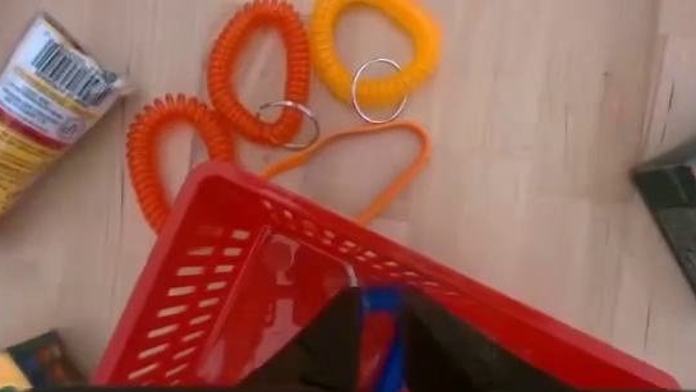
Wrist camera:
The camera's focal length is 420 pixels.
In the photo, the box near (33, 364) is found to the left of the gripper.
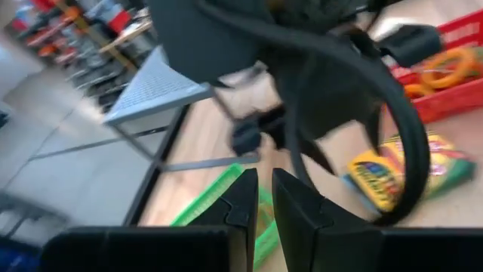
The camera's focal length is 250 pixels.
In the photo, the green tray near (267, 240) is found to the right of the gripper.
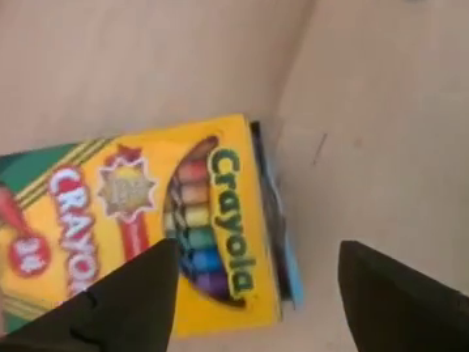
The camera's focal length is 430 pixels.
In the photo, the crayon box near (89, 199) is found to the left of the gripper.
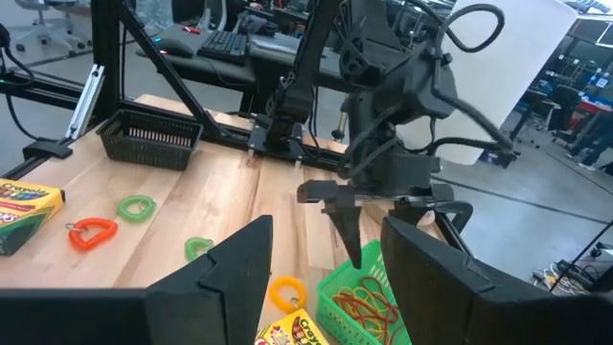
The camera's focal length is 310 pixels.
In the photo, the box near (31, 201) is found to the left of the gripper.
